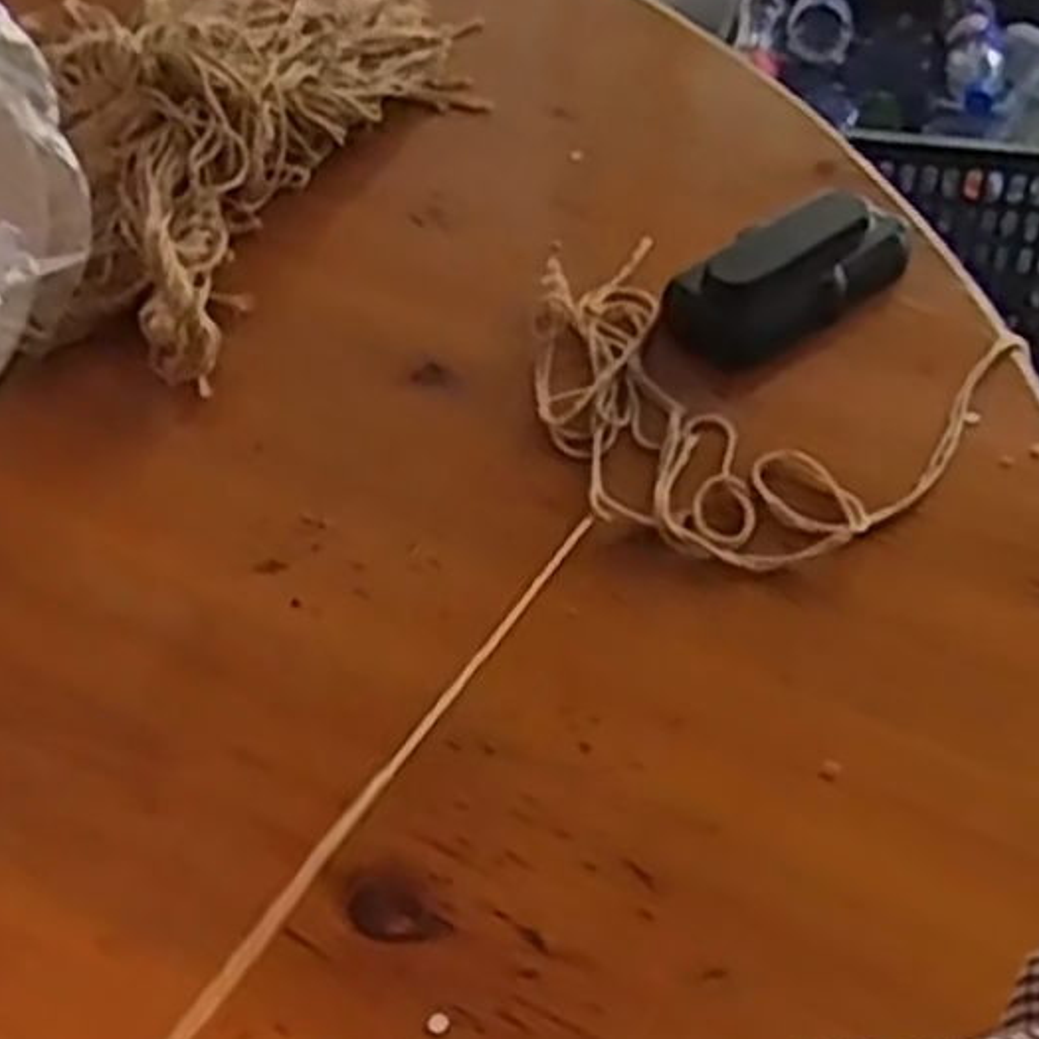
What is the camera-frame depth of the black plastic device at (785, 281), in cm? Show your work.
Edge pixels: (678, 346), (888, 214)
Actual size across the view ≈ 10.0 cm
Apparent size = √((888 - 678)² + (346 - 214)²) = 248 px
Focal length ≈ 1430 px
Depth = focal length · actual size / apparent size = 1430 · 10.0 / 248 = 57.7 cm
